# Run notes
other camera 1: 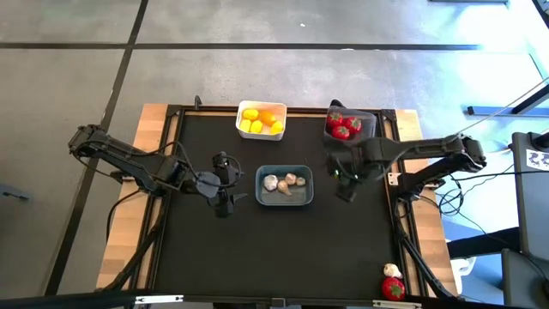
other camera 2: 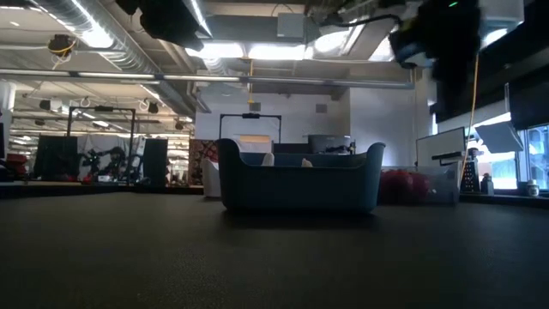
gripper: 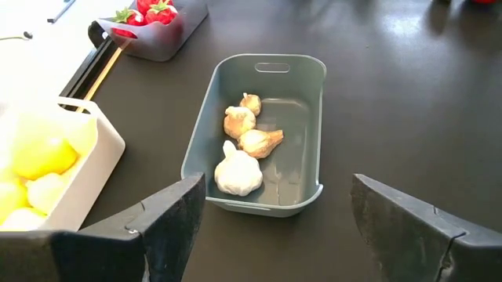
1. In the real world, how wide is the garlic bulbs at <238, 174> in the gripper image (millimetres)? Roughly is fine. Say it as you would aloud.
fifty-seven millimetres
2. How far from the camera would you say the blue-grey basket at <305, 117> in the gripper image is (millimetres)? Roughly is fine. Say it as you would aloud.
three hundred seventy millimetres
